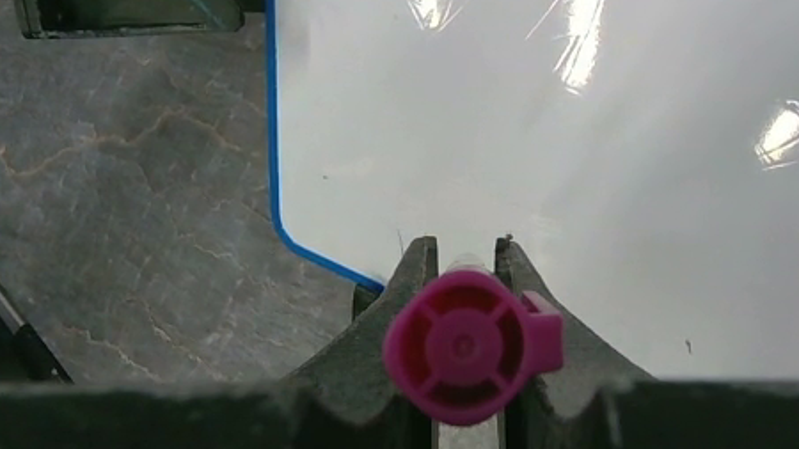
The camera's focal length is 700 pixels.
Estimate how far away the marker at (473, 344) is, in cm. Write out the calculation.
Real size ≈ 1.6 cm
Edge pixels: (428, 282), (513, 399)
Size in the image = √((513 − 428)² + (399 − 282)²) = 145 px
Depth = focal length × real size / size in the image = 700 × 1.6 / 145 = 7.7 cm
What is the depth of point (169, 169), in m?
0.463
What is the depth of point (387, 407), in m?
0.068
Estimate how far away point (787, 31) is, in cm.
21.8
